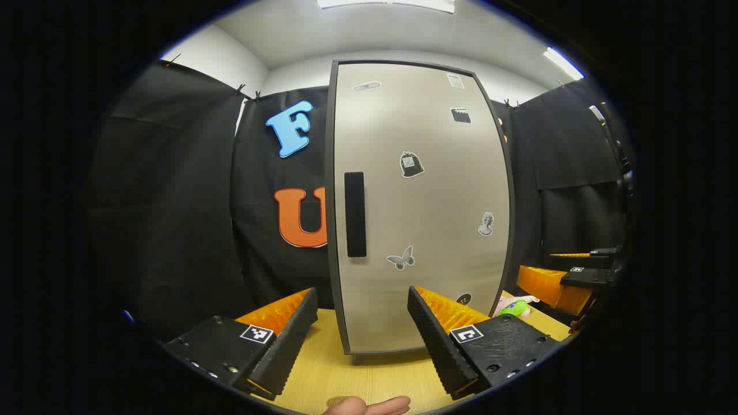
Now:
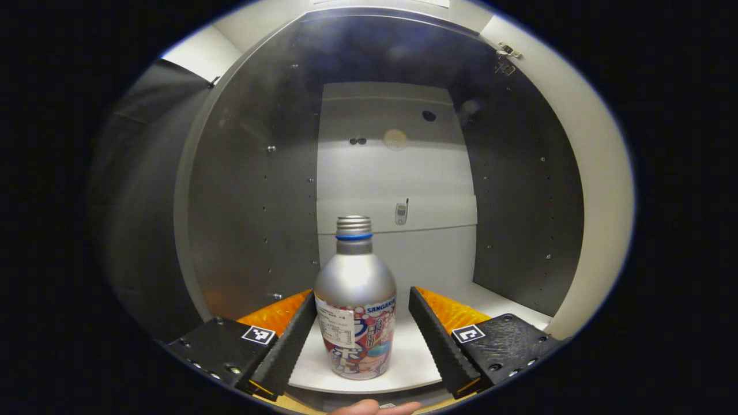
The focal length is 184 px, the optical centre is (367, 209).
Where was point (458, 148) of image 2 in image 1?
hidden
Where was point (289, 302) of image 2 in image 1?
on the gripper
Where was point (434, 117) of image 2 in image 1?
hidden
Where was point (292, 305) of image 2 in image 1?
on the gripper
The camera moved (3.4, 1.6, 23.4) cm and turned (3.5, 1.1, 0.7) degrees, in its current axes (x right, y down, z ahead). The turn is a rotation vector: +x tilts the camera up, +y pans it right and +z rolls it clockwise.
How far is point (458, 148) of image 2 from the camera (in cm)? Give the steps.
Same point in image 1: hidden, so can't triangulate
Depth ≈ 37.2 cm
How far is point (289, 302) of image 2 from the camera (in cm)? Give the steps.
Same point in image 1: it moves with the camera, so can't triangulate
Depth ≈ 11.5 cm
